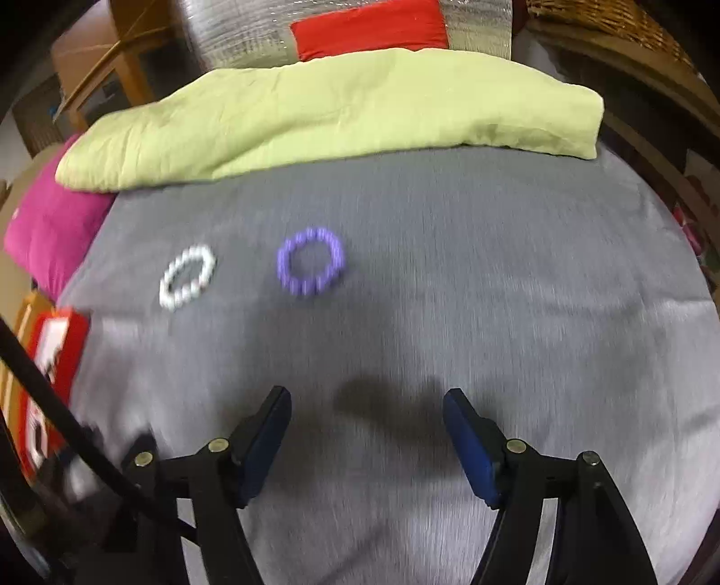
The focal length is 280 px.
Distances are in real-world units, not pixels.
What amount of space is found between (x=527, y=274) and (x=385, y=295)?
0.10 meters

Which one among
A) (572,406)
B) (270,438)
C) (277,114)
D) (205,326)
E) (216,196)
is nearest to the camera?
(270,438)

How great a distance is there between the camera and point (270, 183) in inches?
10.27

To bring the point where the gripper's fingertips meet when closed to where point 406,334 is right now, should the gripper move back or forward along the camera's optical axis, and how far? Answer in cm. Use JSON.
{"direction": "forward", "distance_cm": 2.4}

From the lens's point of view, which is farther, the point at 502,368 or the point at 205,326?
the point at 205,326

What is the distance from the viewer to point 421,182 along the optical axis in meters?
0.22

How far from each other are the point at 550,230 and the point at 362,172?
0.18 metres

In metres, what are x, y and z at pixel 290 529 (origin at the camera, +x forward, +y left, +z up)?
(0.107, 0.037, -0.108)

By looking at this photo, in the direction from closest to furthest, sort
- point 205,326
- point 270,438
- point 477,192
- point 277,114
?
point 270,438, point 205,326, point 477,192, point 277,114

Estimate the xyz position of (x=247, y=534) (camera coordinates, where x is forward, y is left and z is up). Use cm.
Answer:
(10.5, 6.3, -11.8)

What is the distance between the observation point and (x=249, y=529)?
0.11 m

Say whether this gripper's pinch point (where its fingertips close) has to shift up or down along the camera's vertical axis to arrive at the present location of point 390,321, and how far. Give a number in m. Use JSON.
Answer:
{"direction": "up", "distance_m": 0.034}

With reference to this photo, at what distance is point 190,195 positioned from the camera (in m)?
0.29

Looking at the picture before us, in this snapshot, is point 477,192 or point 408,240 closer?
point 408,240

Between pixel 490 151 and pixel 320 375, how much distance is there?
29.0 cm

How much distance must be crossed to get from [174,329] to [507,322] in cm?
23.7

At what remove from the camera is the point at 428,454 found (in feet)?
0.39

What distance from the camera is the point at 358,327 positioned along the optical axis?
0.16 meters

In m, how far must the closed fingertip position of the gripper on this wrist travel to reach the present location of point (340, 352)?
0.03

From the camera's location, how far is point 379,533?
10.2 cm

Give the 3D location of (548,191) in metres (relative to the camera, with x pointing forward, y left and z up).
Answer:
(0.207, -0.182, 0.124)

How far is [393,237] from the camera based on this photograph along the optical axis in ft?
0.63

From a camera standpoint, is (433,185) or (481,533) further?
(433,185)

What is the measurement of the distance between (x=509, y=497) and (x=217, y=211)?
32.0 cm

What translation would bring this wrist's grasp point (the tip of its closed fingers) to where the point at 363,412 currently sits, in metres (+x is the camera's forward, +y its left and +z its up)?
(0.005, 0.001, -0.012)

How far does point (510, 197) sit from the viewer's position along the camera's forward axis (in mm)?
204

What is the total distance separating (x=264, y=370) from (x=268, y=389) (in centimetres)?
1.2
